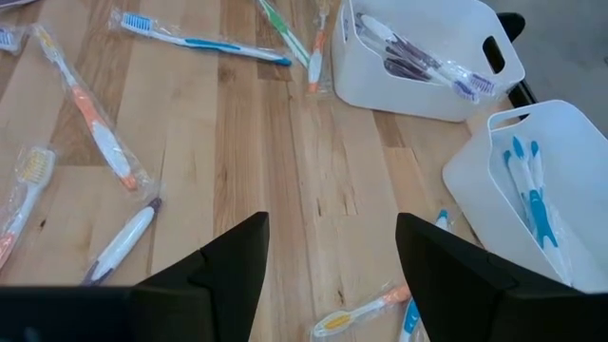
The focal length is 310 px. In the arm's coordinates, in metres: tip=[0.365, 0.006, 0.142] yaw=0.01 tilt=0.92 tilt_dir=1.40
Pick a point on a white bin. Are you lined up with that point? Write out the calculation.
White bin: at (573, 142)
Where the gripper would land, going straight down: (270, 297)
Error right in the picture ≈ 0.302 m
Error up in the picture ≈ 0.154 m
Picture right, in the arm's axes = (cos(yaw), sin(yaw)) = (cos(0.01), sin(0.01)) = (1.000, 0.010)
Picture up, in the arm's axes = (-sin(yaw), cos(yaw)) = (-0.010, 1.000)
Move = error right × picture right + error up × picture up = 0.302 × (1.000, 0.010) + 0.154 × (-0.010, 1.000) = (0.300, 0.157) m
Goal = tip + move = (0.365, 0.006) + (0.300, 0.157) = (0.665, 0.163) m
Distance to move = √(0.300² + 0.157²) = 0.339 m
Lined up (within 0.02 m)? 0.339 ≥ 0.02, so no
